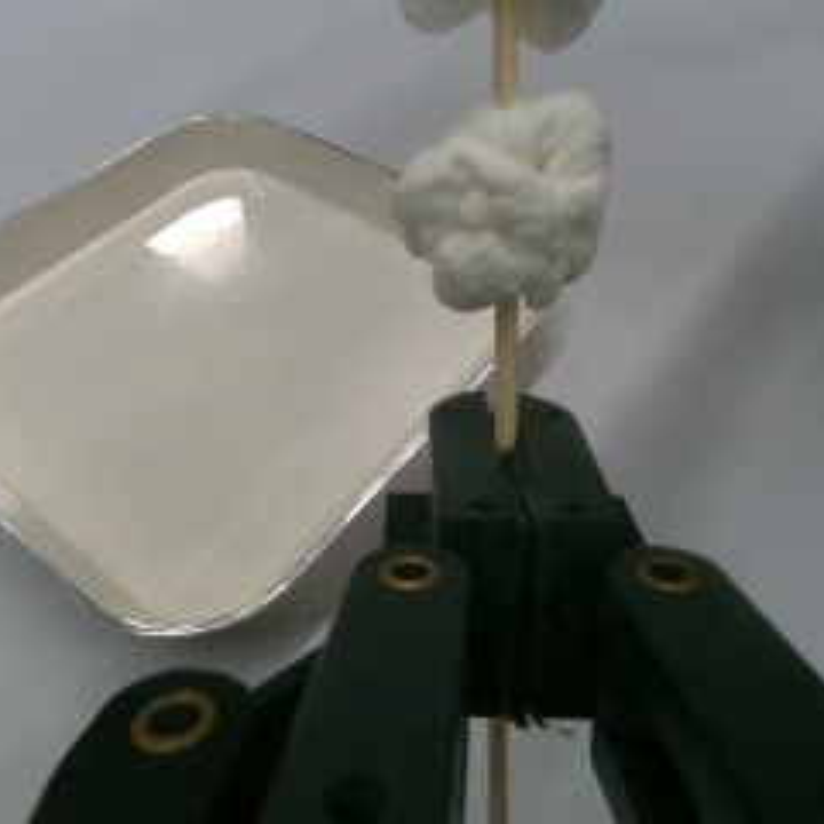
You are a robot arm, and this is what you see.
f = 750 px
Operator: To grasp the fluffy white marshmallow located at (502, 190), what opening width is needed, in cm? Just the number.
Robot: 2.5
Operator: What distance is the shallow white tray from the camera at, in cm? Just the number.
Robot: 20.7
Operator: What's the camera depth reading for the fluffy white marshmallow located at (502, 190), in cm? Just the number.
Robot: 8.6
